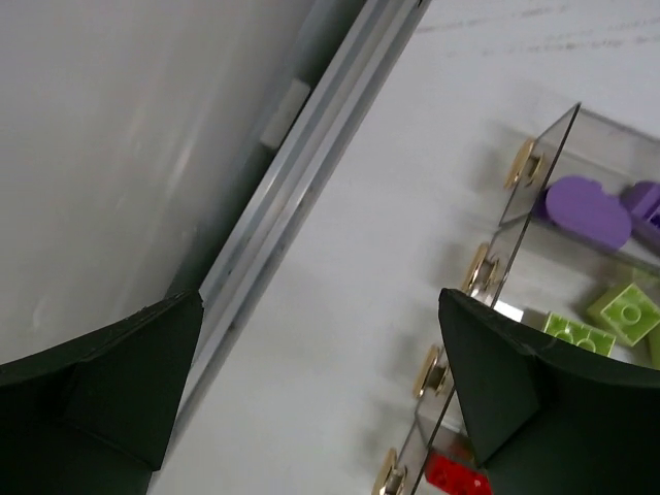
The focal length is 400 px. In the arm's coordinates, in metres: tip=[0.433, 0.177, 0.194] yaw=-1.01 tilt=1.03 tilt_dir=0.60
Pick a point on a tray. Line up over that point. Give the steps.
Tray: pixel (537, 195)
Where the gripper would land: (342, 302)
Offset right in the image ≈ 0.129 m
Offset up in the image ≈ 0.065 m
Image right, in the arm's axes = (cos(yaw), sin(yaw)) = (cos(-1.01), sin(-1.01)) = (0.532, -0.847)
Image up, in the arm's axes = (-sin(yaw), cos(yaw)) = (0.847, 0.532)
Move = offset right * image right + offset up * image up = 0.129 * (0.532, -0.847) + 0.065 * (0.847, 0.532) = (0.124, -0.075) m
New position = tip + move = (0.433, 0.177) + (0.124, -0.075) = (0.557, 0.102) m
Length of the move = sqrt(0.124^2 + (-0.075)^2) = 0.145 m
Already lined up (within 0.02 m)? 0.145 >= 0.02, so no
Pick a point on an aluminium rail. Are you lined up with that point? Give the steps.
Aluminium rail: pixel (308, 156)
Where the gripper would land: (342, 302)
Offset right in the image ≈ -0.028 m
Offset up in the image ≈ 0.127 m
Image right, in the arm's axes = (cos(yaw), sin(yaw)) = (cos(-1.01), sin(-1.01)) = (0.532, -0.847)
Image up, in the arm's axes = (-sin(yaw), cos(yaw)) = (0.847, 0.532)
Move = offset right * image right + offset up * image up = -0.028 * (0.532, -0.847) + 0.127 * (0.847, 0.532) = (0.093, 0.091) m
New position = tip + move = (0.433, 0.177) + (0.093, 0.091) = (0.526, 0.268) m
Length of the move = sqrt(0.093^2 + 0.091^2) = 0.130 m
Lined up (within 0.02 m)? 0.130 >= 0.02, so no
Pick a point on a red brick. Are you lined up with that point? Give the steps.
Red brick: pixel (458, 475)
Where the gripper would land: (342, 302)
Offset right in the image ≈ 0.082 m
Offset up in the image ≈ -0.125 m
Image right, in the arm's axes = (cos(yaw), sin(yaw)) = (cos(-1.01), sin(-1.01)) = (0.532, -0.847)
Image up, in the arm's axes = (-sin(yaw), cos(yaw)) = (0.847, 0.532)
Move = offset right * image right + offset up * image up = 0.082 * (0.532, -0.847) + (-0.125) * (0.847, 0.532) = (-0.062, -0.136) m
New position = tip + move = (0.433, 0.177) + (-0.062, -0.136) = (0.371, 0.041) m
Length of the move = sqrt((-0.062)^2 + (-0.136)^2) = 0.149 m
Lined up (within 0.02 m)? 0.149 >= 0.02, so no
